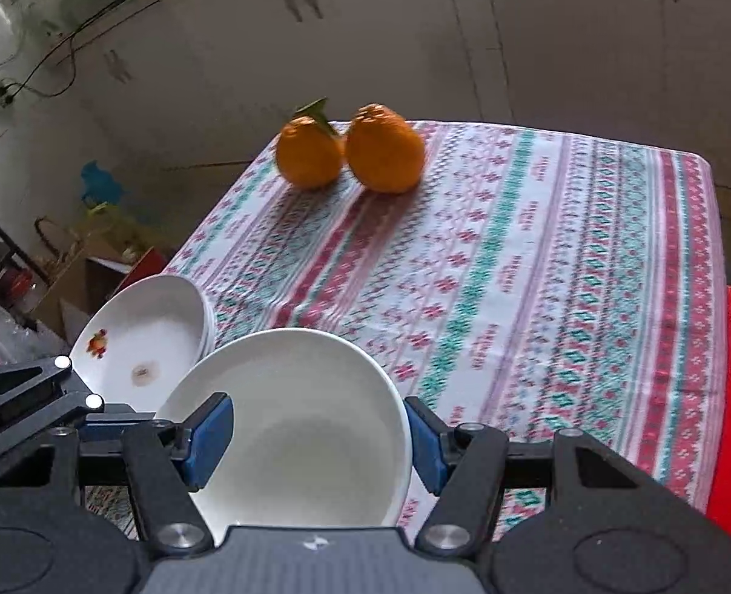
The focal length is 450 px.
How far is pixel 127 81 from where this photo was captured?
1.339 metres

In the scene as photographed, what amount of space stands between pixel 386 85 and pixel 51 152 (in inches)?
52.21

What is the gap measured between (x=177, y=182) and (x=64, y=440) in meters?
1.870

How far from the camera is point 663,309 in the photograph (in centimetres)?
29.0

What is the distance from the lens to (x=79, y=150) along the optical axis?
149.8 centimetres

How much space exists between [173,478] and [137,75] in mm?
1659

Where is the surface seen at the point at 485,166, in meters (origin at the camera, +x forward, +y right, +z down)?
(0.444, 0.127, -0.135)

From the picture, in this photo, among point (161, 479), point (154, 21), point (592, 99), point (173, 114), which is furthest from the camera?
point (173, 114)

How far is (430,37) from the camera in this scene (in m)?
0.913

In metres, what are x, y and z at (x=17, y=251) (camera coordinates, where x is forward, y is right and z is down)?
(1.154, -1.136, -0.156)

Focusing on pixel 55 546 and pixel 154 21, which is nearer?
pixel 55 546

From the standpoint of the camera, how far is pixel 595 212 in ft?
1.201

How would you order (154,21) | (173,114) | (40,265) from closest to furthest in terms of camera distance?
(154,21)
(40,265)
(173,114)

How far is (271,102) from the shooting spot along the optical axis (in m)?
1.254

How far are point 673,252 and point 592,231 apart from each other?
7.7 cm

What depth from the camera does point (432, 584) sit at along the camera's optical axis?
0.149ft

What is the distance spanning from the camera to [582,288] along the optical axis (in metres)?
0.325

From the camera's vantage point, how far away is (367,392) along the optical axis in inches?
6.02

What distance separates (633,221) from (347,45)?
0.910m

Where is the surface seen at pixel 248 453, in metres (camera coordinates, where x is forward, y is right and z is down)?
(0.175, -0.048, 0.065)

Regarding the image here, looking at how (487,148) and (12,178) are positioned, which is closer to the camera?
(487,148)

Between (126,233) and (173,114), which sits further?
(173,114)

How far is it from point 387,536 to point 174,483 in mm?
39
